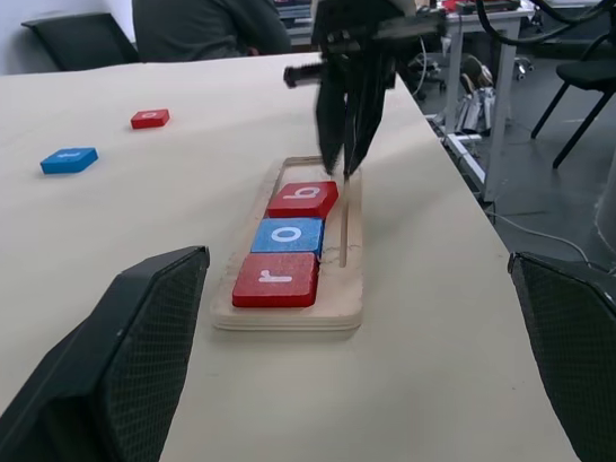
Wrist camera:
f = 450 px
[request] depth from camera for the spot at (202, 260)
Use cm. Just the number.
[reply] 9.7
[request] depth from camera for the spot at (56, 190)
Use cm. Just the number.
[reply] 32.0
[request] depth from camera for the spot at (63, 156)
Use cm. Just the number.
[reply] 35.2
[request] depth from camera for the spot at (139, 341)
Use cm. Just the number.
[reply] 6.7
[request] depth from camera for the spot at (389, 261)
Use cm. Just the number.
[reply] 21.5
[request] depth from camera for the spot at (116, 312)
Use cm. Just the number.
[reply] 6.7
